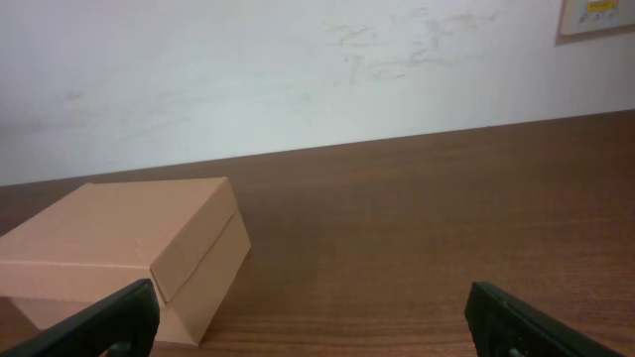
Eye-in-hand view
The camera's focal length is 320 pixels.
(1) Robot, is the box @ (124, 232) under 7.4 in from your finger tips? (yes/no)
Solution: no
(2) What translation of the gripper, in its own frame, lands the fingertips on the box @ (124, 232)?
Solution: left: 6.7 in, down: 3.6 in, forward: 6.5 in
